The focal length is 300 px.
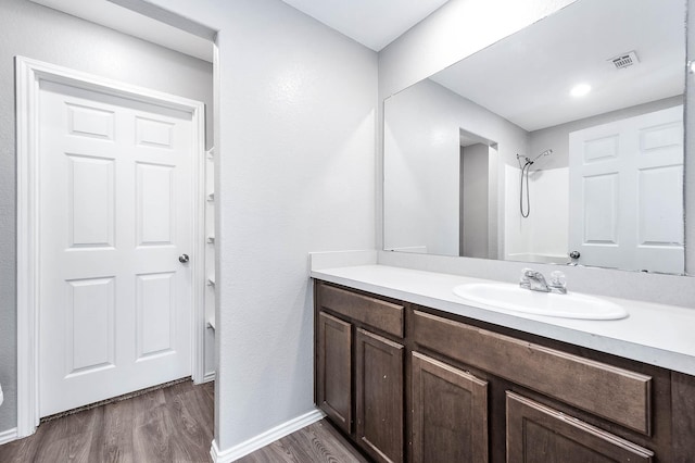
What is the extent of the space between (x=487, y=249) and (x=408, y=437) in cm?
94

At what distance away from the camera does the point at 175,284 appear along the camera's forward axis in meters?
2.22

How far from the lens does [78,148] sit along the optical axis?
1.87m

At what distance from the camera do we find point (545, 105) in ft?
4.51

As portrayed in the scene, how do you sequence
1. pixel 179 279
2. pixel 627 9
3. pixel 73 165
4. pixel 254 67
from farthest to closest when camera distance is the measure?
pixel 179 279 → pixel 73 165 → pixel 254 67 → pixel 627 9

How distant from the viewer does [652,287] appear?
3.48 ft

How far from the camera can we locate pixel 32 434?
165 cm

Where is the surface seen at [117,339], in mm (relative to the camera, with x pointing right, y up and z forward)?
(-1525, -717, 2008)

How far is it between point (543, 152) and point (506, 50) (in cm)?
55

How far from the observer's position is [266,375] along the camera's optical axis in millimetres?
1621

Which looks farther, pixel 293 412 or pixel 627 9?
pixel 293 412

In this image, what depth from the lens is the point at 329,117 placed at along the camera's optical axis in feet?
6.13

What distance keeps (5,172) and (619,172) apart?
2.87m

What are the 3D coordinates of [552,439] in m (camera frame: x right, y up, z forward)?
(0.54, -0.55, 0.80)

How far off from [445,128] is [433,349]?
1254mm

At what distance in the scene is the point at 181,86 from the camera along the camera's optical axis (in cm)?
220

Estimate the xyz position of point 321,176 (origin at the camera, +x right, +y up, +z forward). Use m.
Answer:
(-0.15, 0.33, 1.83)

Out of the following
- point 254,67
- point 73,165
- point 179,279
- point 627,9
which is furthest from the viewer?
point 179,279

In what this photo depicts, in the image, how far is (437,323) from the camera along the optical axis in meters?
1.10

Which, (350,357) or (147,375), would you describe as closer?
(350,357)

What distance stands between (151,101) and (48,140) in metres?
0.63

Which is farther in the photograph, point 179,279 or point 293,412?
point 179,279

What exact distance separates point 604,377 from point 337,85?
187cm
